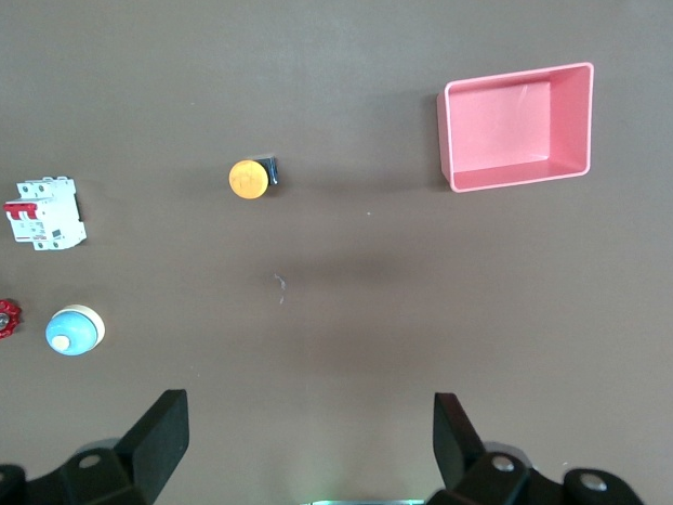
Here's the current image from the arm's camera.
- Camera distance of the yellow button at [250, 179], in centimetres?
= 42.2
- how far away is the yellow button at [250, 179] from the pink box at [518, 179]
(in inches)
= 11.2
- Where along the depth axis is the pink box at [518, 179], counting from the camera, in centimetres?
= 44.9
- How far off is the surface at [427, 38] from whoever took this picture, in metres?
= 0.453
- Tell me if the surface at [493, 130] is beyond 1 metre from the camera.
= No
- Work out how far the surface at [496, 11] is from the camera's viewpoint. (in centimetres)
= 44.4
